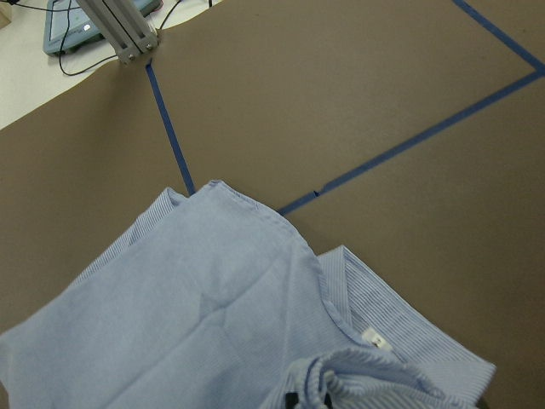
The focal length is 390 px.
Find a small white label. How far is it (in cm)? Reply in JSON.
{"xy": [370, 336], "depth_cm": 33.9}
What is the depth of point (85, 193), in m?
0.528
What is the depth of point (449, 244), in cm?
35.5
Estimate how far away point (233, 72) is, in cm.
55.0
